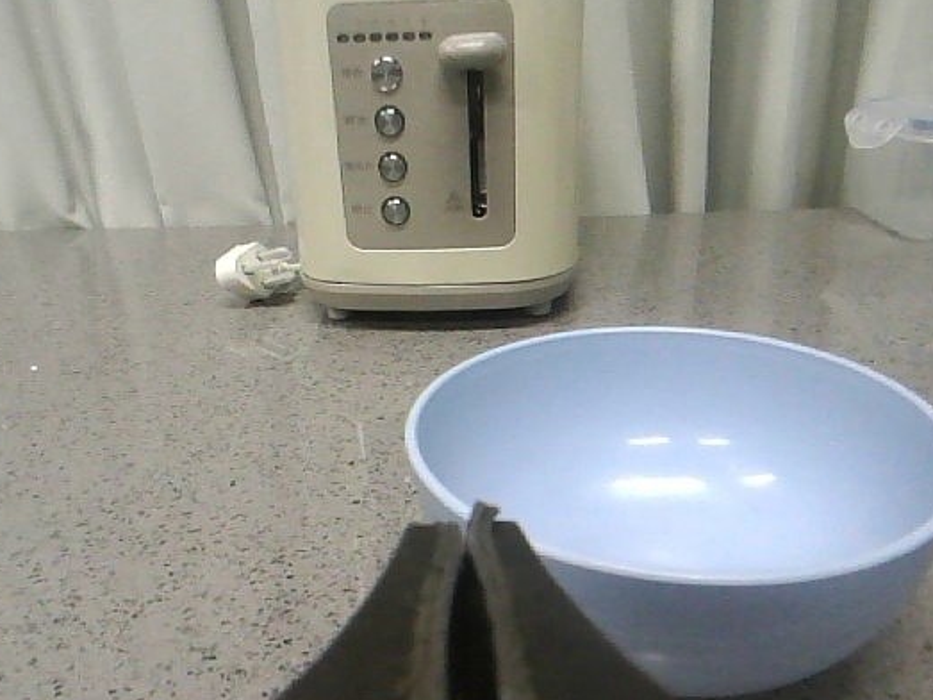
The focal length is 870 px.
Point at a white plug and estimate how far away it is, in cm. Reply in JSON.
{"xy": [255, 270], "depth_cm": 48.8}
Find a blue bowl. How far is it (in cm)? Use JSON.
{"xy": [691, 488], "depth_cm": 27.8}
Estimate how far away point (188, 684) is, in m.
0.223
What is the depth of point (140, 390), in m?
0.399
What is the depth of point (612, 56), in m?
0.639
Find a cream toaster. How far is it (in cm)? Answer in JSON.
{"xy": [432, 150], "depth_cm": 41.0}
